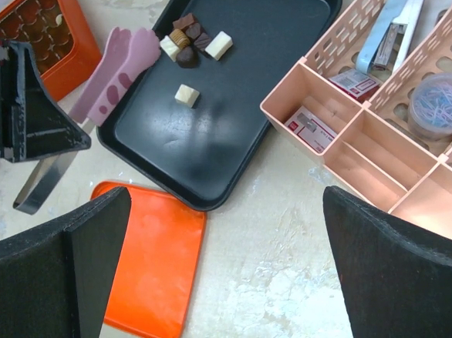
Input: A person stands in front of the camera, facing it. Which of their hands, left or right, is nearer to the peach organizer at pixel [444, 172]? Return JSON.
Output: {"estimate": "left"}
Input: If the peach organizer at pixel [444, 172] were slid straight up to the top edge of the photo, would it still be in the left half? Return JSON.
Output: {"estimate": "no"}
